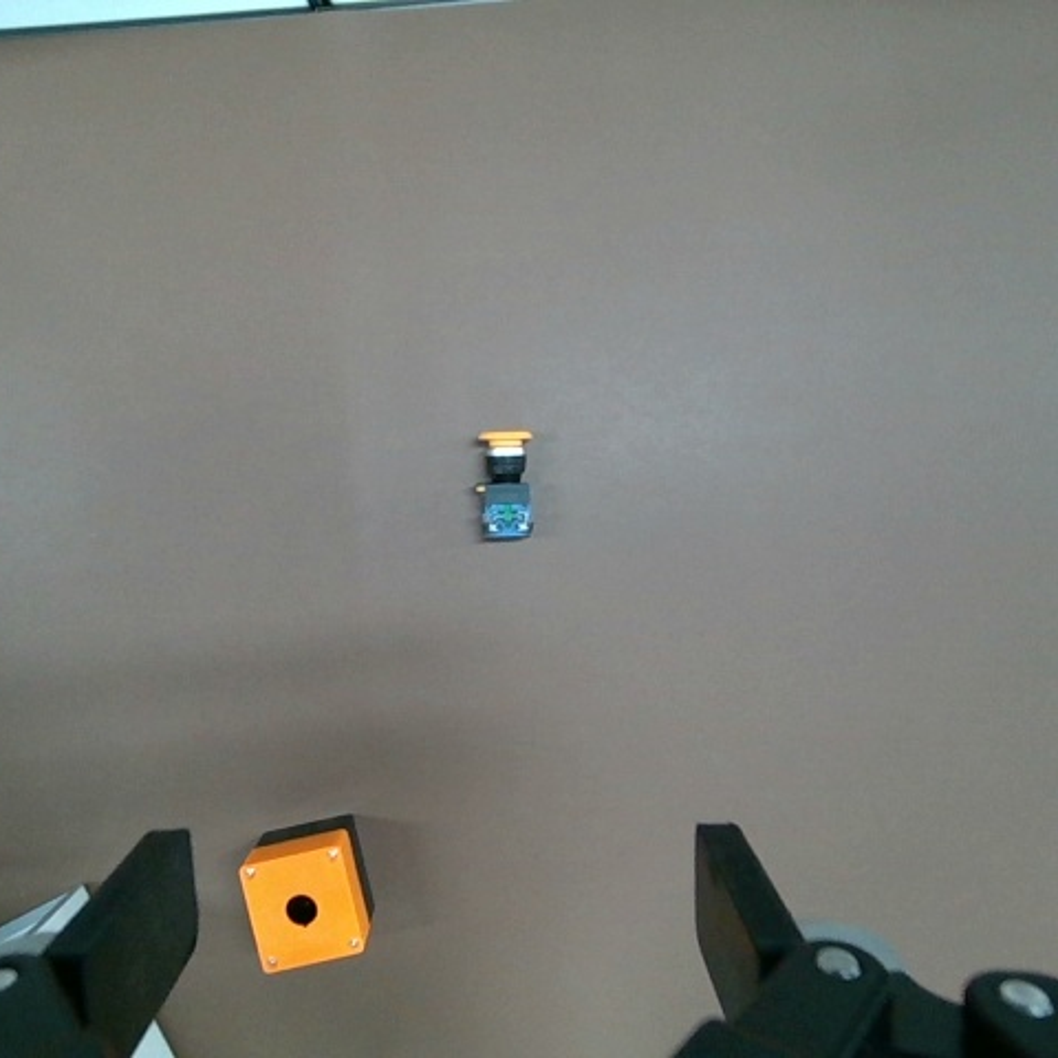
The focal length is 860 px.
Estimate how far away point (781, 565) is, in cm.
63.9
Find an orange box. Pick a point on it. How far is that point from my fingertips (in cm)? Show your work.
Where the fingertips would meet: pixel (445, 843), depth ≈ 16.4 cm
Orange box: pixel (307, 893), depth ≈ 58.5 cm
Ahead = object depth - fingertip depth = 58.5 - 16.4 = 42.1 cm
Right of the fingertips ≈ -12.3 cm
Down from the fingertips ≈ 18.9 cm
Total distance = √(ahead² + right² + down²) = √(42.1² + (-12.3)² + 18.9²) = 47.8 cm
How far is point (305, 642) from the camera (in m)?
0.638
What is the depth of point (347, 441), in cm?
63.1
